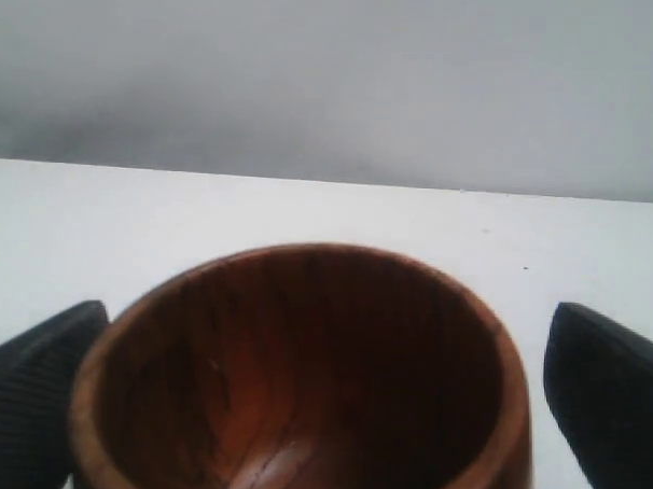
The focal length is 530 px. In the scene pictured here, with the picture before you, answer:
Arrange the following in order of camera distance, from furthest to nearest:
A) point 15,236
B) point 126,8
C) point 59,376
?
point 126,8 → point 15,236 → point 59,376

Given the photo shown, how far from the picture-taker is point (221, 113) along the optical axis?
404 mm

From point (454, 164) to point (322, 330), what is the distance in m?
0.27

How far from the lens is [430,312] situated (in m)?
0.10

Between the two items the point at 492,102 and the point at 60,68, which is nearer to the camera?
the point at 492,102

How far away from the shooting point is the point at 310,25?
0.35m

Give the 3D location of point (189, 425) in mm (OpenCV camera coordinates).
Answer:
(-26, 35, 104)

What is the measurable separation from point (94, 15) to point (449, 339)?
1.336ft

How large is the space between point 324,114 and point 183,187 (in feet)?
0.36

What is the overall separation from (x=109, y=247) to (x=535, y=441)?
0.22 meters

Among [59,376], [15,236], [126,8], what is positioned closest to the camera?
[59,376]

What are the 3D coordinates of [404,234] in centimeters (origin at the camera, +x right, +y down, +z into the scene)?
(4.4, -0.6, 29.8)

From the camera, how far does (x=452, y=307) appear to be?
3.90 inches

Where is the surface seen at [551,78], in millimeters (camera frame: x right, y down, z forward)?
(133, -99, 315)

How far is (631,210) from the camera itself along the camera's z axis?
0.32m

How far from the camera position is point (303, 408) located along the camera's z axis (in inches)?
4.78

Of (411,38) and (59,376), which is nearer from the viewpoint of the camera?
(59,376)

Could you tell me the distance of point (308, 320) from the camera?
11.6 cm

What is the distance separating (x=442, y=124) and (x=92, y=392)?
1.019ft

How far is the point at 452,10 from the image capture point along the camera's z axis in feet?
1.03

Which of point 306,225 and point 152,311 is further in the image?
point 306,225

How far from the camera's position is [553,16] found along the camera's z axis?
300 mm
